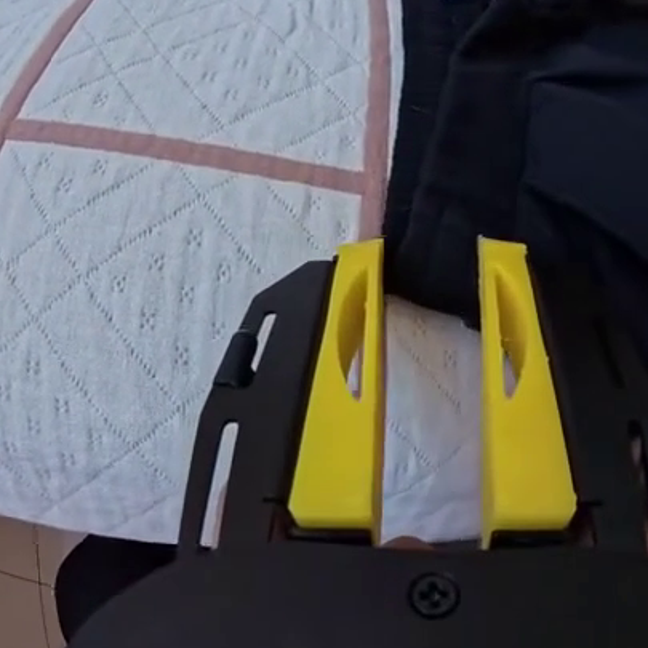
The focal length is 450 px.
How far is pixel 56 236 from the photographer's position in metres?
0.196

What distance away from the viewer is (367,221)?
0.220 m

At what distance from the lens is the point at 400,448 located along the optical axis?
0.209 meters

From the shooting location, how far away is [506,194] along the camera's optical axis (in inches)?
8.35

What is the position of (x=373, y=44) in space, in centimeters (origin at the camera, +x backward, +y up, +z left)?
(-25.6, 18.2, -2.7)

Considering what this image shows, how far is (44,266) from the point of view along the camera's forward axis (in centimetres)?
19.3

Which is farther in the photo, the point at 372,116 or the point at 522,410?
the point at 372,116

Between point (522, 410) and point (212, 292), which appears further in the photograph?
point (212, 292)

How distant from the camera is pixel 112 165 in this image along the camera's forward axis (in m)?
0.207

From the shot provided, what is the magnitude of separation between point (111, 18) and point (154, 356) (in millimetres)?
217

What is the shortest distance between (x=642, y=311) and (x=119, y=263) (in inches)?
9.70

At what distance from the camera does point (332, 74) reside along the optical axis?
9.57 inches

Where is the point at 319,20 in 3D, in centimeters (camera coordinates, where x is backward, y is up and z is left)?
(-25.7, 20.0, 1.1)

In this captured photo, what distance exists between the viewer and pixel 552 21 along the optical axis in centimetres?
24.0

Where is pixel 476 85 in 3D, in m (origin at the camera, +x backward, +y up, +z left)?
(-0.227, 0.139, -0.086)

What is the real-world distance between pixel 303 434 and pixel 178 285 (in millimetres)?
141

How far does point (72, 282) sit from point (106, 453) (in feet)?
0.255

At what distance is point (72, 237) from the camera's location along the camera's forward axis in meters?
0.197

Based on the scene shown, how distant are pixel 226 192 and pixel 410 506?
17.8cm

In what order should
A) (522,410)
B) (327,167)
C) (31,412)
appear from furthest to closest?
(327,167), (31,412), (522,410)

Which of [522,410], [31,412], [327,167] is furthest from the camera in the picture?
[327,167]

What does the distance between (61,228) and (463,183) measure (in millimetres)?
200

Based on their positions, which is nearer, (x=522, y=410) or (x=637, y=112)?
(x=522, y=410)
